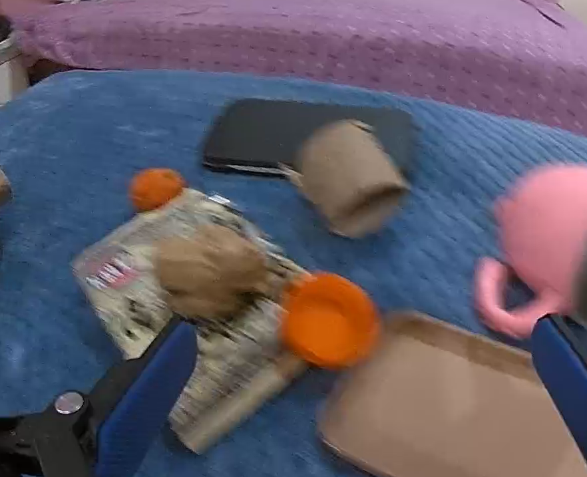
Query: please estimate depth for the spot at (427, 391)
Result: Somewhere near 156 millimetres.
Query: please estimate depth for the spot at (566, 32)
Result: Somewhere near 842 millimetres.
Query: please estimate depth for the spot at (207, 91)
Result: Somewhere near 373 millimetres.
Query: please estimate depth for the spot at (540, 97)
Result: Somewhere near 724 millimetres.
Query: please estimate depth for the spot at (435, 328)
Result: Somewhere near 175 millimetres.
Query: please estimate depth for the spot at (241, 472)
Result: Somewhere near 137 millimetres.
